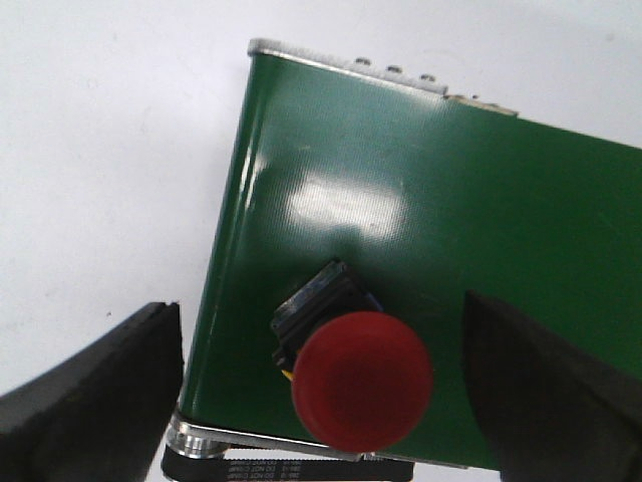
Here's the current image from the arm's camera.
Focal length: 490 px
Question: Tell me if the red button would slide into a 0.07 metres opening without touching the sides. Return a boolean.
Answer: true

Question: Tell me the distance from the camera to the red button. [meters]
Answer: 0.132 metres

